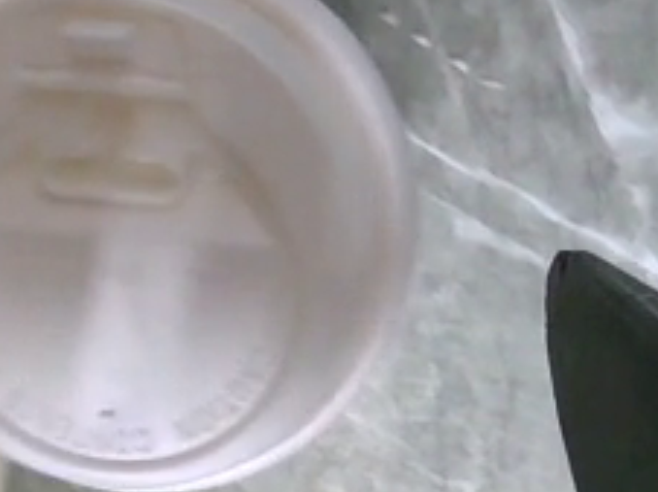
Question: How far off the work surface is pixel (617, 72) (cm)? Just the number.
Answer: 0.0

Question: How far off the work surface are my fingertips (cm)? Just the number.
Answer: 13.7

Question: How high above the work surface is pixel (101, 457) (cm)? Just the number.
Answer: 11.6

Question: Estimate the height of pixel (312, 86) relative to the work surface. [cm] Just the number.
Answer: 11.8

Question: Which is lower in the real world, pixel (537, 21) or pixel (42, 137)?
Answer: pixel (537, 21)

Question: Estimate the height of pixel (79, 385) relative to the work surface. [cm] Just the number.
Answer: 11.8

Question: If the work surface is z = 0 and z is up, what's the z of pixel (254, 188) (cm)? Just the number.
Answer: 11.9

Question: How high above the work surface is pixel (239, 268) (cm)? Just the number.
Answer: 11.8

